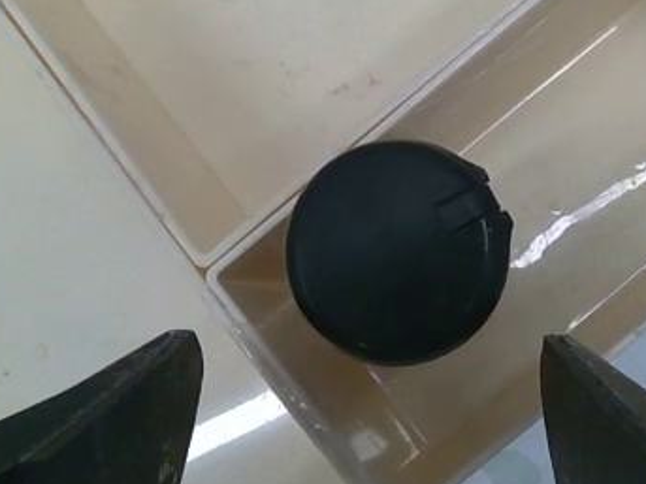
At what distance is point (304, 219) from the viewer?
13.3cm

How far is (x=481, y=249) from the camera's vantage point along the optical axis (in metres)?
0.13

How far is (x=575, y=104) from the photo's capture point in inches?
8.93

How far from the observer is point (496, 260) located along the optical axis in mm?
126

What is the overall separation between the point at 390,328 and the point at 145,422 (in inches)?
1.67

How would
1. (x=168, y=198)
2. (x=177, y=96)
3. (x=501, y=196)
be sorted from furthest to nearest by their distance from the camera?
(x=177, y=96)
(x=501, y=196)
(x=168, y=198)

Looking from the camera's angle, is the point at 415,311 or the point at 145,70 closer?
the point at 415,311

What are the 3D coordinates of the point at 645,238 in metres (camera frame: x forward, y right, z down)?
(0.219, 0.100, -0.001)

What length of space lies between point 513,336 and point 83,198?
6.01 inches

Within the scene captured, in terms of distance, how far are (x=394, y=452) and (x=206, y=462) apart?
2.44 inches

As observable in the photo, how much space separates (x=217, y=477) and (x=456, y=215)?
153mm

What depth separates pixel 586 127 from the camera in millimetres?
225

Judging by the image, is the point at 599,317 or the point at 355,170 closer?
the point at 355,170

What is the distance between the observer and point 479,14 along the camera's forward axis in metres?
0.24

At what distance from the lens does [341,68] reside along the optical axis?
24.5 cm

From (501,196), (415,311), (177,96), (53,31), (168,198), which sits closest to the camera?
(415,311)

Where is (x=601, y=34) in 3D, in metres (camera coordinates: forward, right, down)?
(0.226, 0.090, -0.067)

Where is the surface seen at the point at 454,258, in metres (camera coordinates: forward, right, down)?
(0.126, 0.023, 0.003)

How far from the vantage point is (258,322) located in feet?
0.58

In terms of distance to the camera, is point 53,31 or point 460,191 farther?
point 53,31

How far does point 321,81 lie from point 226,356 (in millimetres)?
96

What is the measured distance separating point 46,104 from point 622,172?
0.20 metres

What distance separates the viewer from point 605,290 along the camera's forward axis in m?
0.22
